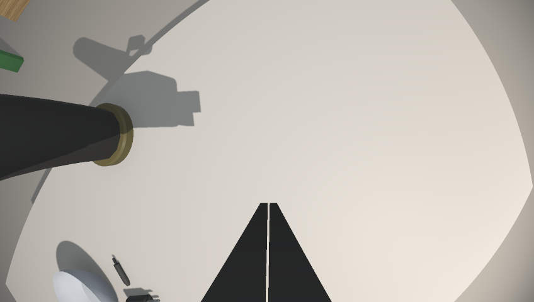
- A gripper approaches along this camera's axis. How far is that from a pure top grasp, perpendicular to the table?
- 2 deg.
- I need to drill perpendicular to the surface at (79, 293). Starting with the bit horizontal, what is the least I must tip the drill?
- 35 deg.
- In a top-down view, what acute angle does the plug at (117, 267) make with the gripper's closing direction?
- 67 deg.
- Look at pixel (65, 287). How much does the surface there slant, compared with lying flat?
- 66 deg.
